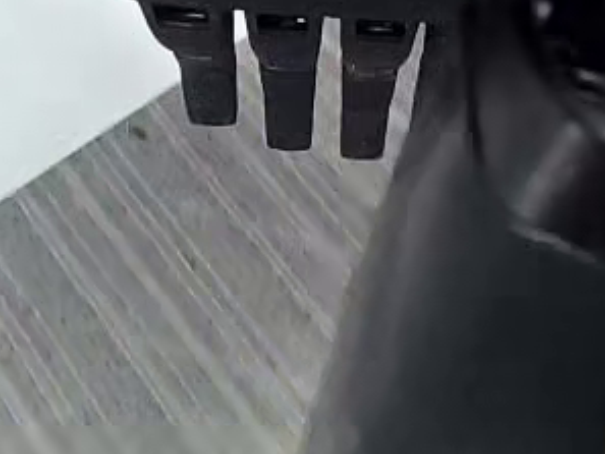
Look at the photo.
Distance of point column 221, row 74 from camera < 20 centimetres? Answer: Yes.
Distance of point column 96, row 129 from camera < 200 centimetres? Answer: Yes.
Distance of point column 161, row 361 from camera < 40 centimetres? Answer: No.
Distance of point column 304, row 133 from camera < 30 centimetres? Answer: Yes.
